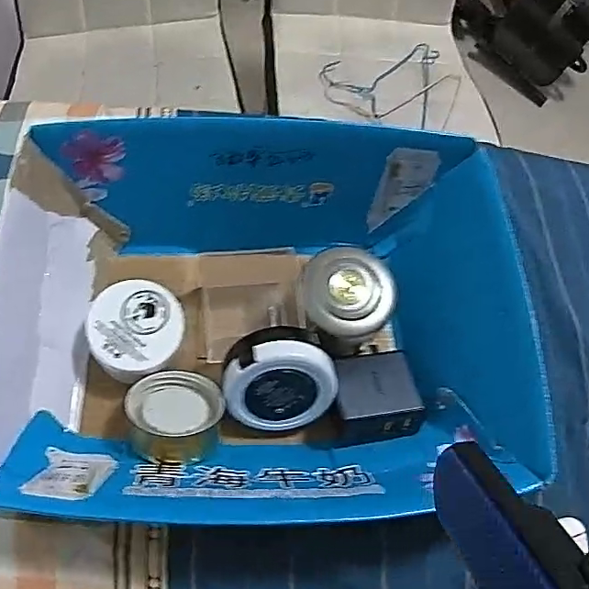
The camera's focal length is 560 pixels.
Relative to the silver lidded tin near 350,294, is the white jar on the left or the right in the image?
[A] right
[B] left
Answer:
B
Looking through the camera, how would the open blue carton near 281,491 have to move, left/right, up/down and forward/back, to end up at the tin can near 175,413?
[A] 6.3 cm to the left, 3.4 cm up and 5.5 cm forward
[B] 6.3 cm to the right, 3.4 cm up and 5.5 cm forward
[C] 6.3 cm to the right, 3.4 cm down and 5.5 cm forward
[D] 6.3 cm to the left, 3.4 cm down and 5.5 cm forward
Answer:
A
To bring the white jar to the dark grey box near 377,394, is the motion to the right or to the left in the image?
[A] right
[B] left
Answer:
A
To place the round blue-and-white case near 281,390 at the white jar, which direction across the image would it travel, left or right?
[A] left
[B] right
Answer:
A
Should the white jar go down or up in the frame in order to reach the open blue carton near 281,491?
[A] up
[B] down
Answer:
B
With the gripper fingers opening to 10 cm, is the white jar narrow enough to fit between them?
[A] Yes
[B] No
Answer:
A
